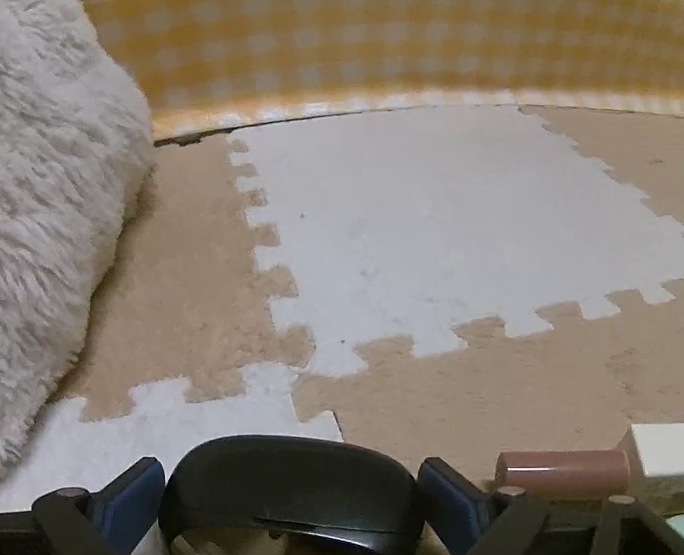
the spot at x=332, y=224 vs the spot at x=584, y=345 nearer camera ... The spot at x=584, y=345
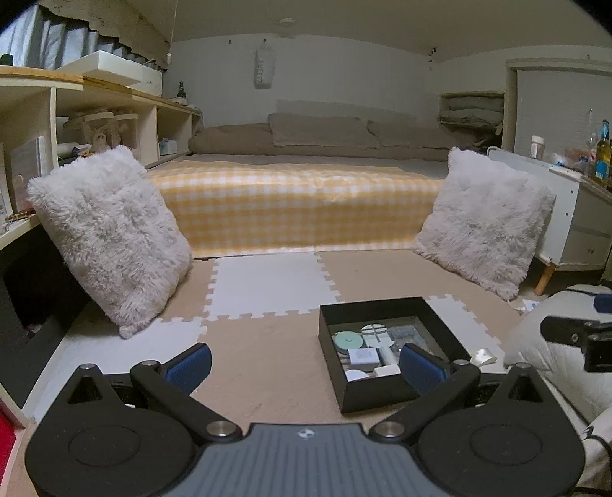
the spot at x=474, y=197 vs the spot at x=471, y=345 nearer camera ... The spot at x=471, y=345
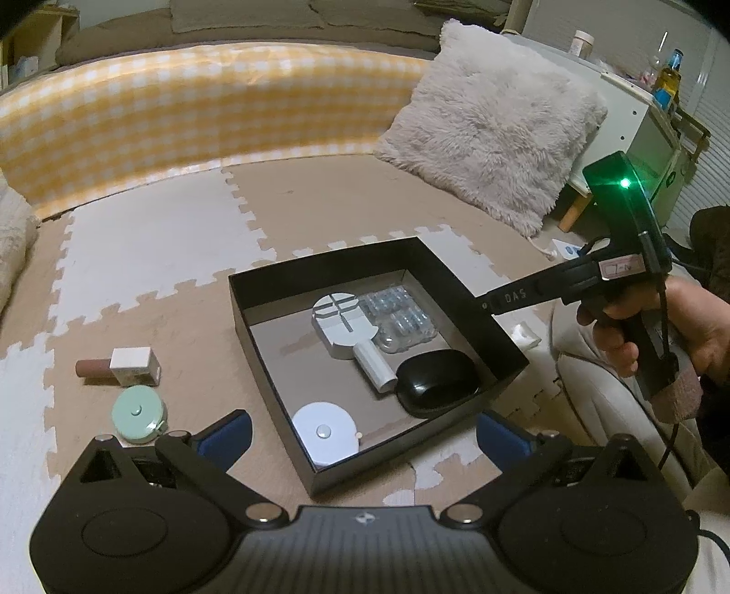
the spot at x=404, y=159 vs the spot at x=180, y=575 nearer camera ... The spot at x=180, y=575
